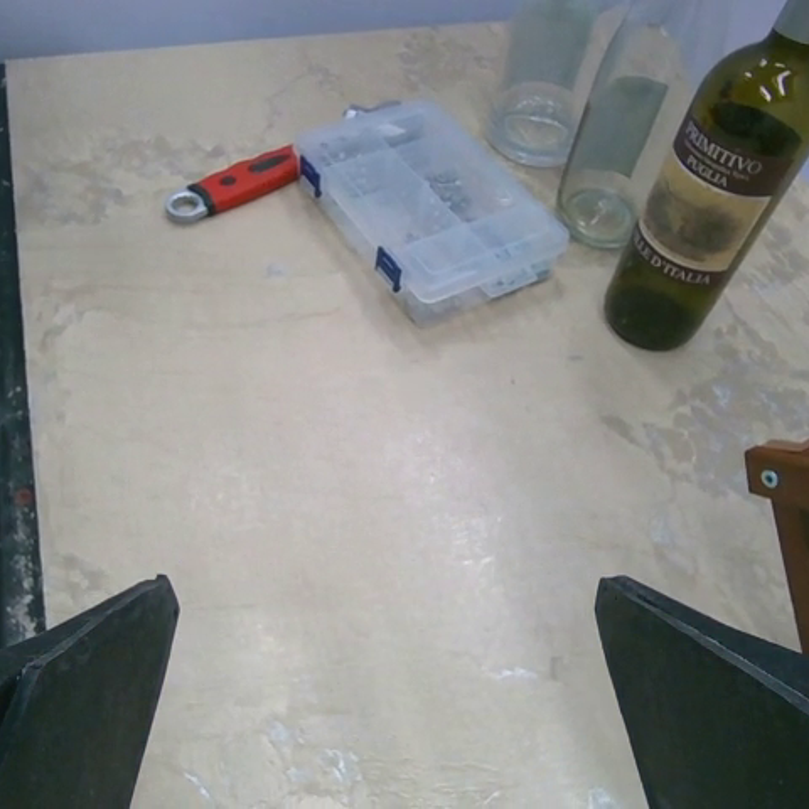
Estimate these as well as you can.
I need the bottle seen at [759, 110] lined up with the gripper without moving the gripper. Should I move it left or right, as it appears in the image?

left

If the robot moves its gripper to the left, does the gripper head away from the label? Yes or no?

yes

